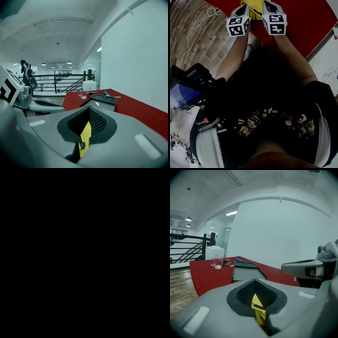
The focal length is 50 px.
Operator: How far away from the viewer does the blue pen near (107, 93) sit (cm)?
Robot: 49.9 cm
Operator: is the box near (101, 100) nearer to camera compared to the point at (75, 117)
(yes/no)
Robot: no
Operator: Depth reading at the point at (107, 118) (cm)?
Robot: 5.5 cm
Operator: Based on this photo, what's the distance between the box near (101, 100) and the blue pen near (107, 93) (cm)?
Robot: 22.4 cm
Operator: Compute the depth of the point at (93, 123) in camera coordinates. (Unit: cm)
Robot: 7.9 cm
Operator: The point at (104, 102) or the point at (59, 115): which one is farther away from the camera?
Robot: the point at (104, 102)
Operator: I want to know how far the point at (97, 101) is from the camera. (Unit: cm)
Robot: 32.6 cm
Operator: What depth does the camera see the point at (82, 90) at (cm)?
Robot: 47.8 cm
